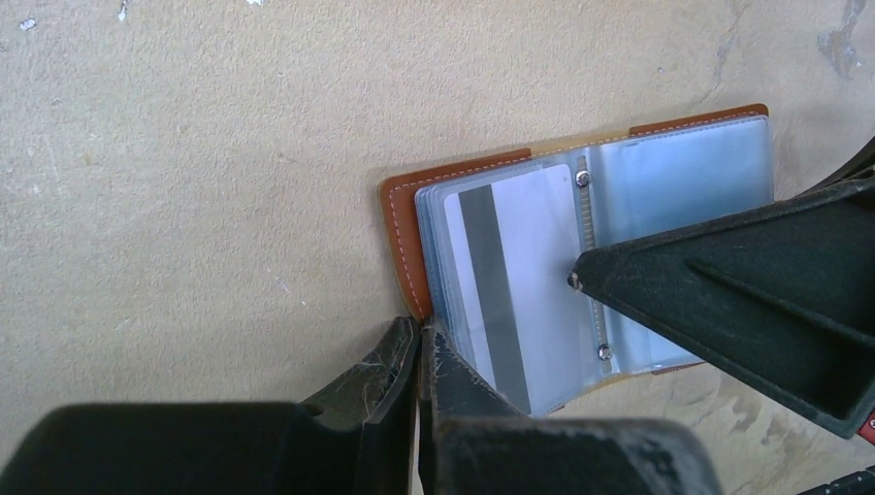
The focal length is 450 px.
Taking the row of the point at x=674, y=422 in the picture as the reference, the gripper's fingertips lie above it.
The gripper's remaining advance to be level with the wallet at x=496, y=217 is 1.0 in.
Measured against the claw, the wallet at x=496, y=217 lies right.
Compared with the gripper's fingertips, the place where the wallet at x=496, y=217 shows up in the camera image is higher.
